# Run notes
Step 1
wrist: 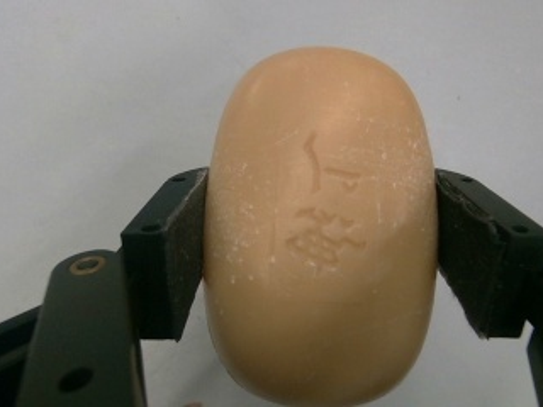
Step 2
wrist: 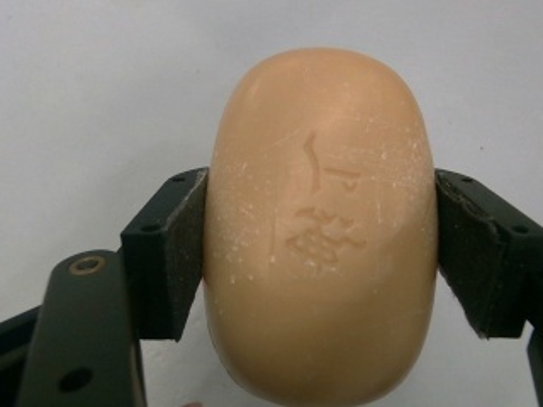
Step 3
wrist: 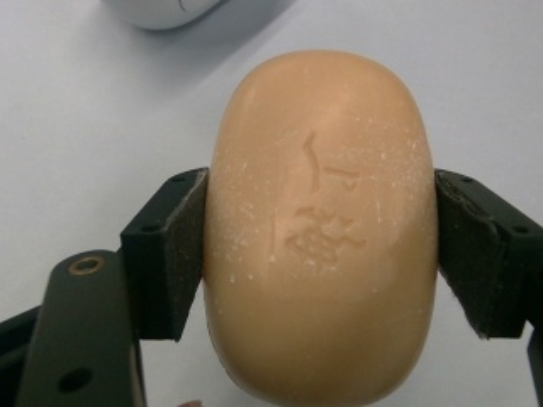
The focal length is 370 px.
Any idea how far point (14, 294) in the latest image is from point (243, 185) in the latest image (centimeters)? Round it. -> 16
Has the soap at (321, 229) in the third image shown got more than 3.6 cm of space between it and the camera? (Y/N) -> Y
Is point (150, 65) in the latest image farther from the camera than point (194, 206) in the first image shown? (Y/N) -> Y
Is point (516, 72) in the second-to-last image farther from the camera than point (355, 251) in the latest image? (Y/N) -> Y
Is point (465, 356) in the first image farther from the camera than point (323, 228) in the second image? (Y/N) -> Y
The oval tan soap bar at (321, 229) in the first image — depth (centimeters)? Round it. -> 8
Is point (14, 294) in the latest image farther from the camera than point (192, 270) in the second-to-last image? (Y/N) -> Y
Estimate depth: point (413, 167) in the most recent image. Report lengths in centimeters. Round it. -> 8
